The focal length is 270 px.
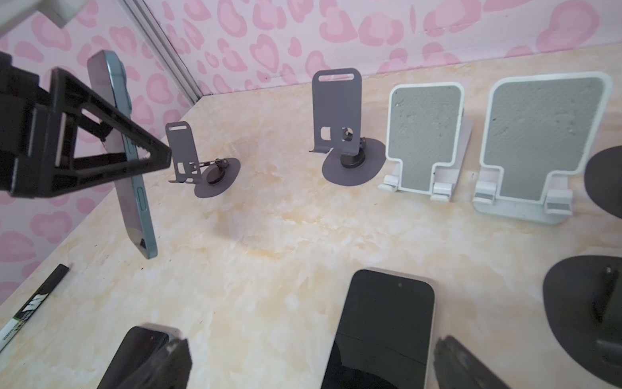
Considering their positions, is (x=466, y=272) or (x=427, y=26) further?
(x=427, y=26)

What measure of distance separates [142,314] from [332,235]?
244 mm

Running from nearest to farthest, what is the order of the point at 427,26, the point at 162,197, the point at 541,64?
the point at 541,64
the point at 427,26
the point at 162,197

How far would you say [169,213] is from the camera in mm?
428

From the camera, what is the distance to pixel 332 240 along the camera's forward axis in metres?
0.288

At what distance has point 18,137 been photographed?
136mm

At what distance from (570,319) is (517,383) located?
0.056 m

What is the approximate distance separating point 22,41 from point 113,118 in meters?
0.552

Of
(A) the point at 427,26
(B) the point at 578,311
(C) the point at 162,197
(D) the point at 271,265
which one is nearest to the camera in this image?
(B) the point at 578,311

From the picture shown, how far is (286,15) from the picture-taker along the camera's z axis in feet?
1.666

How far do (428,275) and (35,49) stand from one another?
75.6cm

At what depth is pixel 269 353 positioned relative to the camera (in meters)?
0.236

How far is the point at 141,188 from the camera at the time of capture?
0.210 m

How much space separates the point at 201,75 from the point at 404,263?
2.319ft

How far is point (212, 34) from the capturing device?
61.0 cm

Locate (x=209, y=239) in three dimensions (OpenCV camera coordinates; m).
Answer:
(-0.137, 0.057, 0.358)

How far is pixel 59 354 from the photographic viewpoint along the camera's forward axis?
32.1 cm

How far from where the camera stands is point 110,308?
34.0 centimetres

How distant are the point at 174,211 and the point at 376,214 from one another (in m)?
0.323

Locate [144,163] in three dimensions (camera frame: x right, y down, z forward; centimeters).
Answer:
(-12.3, -2.1, 19.6)

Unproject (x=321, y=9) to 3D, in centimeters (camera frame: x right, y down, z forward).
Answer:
(1.8, -30.0, 47.3)

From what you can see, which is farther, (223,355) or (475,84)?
(475,84)
